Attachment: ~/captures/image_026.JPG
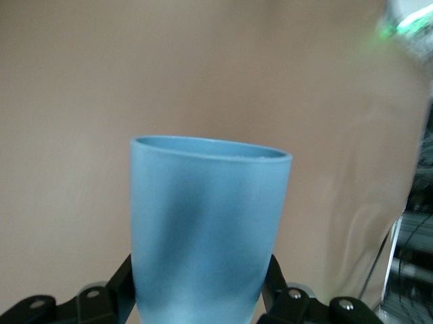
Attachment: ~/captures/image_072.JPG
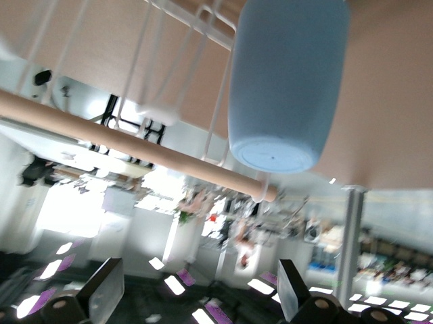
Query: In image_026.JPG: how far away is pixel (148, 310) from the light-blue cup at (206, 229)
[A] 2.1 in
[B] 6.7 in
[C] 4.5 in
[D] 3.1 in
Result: A
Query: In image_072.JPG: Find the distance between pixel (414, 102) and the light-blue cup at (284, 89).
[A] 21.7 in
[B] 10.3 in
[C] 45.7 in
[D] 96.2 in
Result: B
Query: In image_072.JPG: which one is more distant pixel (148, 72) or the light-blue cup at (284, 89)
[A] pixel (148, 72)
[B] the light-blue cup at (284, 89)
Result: A
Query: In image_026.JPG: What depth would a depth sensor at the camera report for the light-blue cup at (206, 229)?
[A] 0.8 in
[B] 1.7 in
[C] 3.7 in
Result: C
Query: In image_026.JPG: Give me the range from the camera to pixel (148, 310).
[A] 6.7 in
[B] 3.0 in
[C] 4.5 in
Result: C
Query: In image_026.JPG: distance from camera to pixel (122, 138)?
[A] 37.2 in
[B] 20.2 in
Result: B
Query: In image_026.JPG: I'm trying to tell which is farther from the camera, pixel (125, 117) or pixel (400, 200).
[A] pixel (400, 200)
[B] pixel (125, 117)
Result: A
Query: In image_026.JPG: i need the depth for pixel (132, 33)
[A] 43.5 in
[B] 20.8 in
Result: B
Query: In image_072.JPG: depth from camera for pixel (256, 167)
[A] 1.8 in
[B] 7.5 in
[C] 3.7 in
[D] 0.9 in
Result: B
